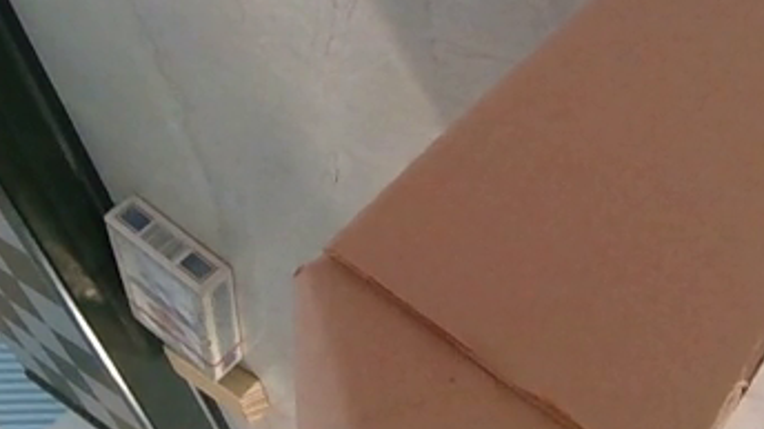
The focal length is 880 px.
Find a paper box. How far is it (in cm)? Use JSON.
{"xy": [531, 332], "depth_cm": 8.7}
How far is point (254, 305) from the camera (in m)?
0.40
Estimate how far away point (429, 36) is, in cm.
21.0
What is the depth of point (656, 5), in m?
0.12
